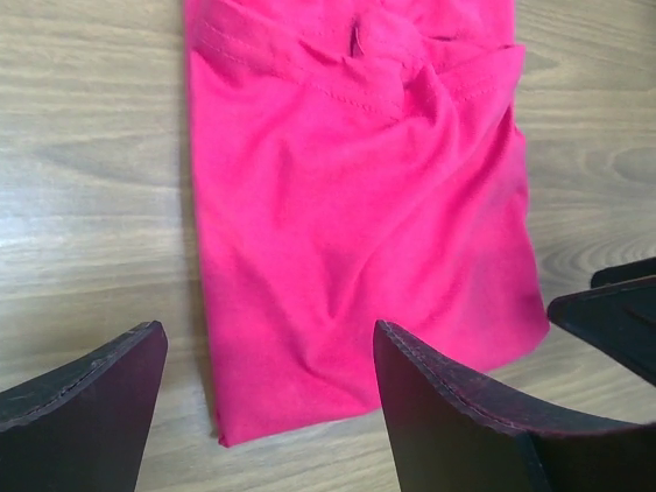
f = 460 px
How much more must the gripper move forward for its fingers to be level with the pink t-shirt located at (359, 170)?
10.1 centimeters
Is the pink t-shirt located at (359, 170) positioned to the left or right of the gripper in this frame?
Right
